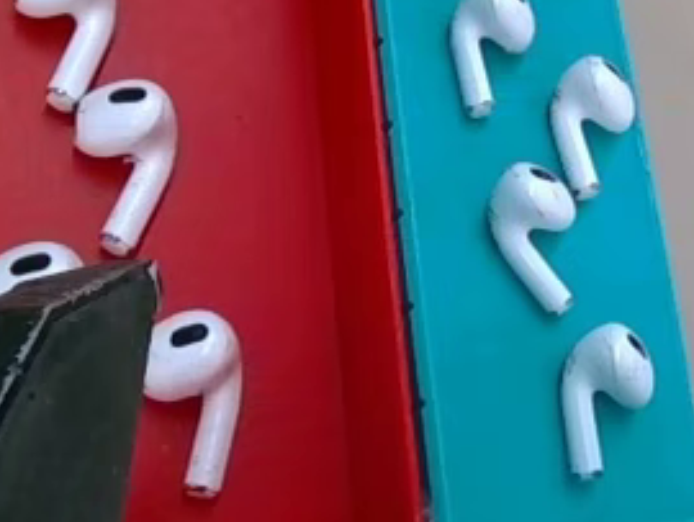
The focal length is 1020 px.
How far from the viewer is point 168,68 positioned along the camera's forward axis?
19.5 centimetres

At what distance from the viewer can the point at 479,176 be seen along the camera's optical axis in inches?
8.24

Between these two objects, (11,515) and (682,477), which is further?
(682,477)

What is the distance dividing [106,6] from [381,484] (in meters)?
0.100

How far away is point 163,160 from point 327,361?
4.7 centimetres

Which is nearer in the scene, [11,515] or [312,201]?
[11,515]

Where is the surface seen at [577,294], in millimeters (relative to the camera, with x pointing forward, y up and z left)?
(207, -7, -47)

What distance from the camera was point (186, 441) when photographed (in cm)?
17.5

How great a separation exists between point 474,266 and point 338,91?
4.4 centimetres

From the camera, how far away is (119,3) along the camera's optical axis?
19.6 cm

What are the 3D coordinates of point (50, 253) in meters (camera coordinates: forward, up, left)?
(0.169, 0.001, 0.048)

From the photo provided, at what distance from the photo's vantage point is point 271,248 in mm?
191

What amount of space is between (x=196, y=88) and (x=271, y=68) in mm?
16

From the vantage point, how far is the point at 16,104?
0.607 feet

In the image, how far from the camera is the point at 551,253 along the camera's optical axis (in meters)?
0.208

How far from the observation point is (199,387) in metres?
0.172

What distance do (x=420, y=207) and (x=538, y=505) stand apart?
62 millimetres

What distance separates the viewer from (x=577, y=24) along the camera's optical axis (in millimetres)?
227

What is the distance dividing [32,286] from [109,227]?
90mm

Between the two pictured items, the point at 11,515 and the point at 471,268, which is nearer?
the point at 11,515

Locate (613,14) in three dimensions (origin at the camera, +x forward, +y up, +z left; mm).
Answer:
(231, 57, -62)
